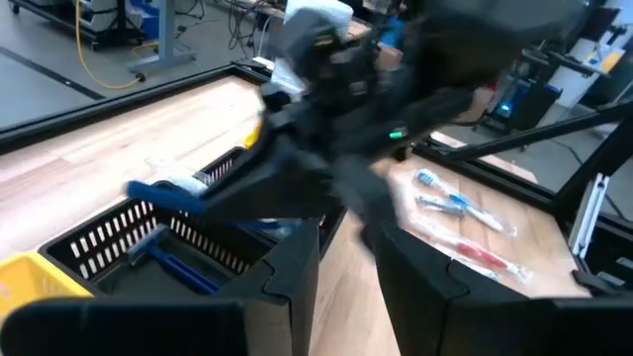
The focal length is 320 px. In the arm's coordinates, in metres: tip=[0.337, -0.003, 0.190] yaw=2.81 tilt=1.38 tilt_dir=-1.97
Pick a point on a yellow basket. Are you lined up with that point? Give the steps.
Yellow basket: pixel (34, 281)
Where the gripper would land if lowered straight down: below the picture
Gap right in the picture: about -0.163 m
Gap up in the picture: about 0.064 m
Picture right, in the arm's axes = (cos(yaw), sin(yaw)) = (cos(2.81), sin(2.81)) = (-0.946, 0.326)
Picture up, in the arm's axes = (-sin(yaw), cos(yaw)) = (-0.326, -0.946)
Move = gap right * picture right + gap up * picture up = -0.163 * (-0.946, 0.326) + 0.064 * (-0.326, -0.946) = (0.133, -0.114) m
Target = tip + move = (0.337, -0.003) + (0.133, -0.114) = (0.470, -0.117) m
Distance to move = sqrt(0.133^2 + (-0.114)^2) = 0.175 m
Lined up (within 0.02 m)? 0.175 >= 0.02, so no
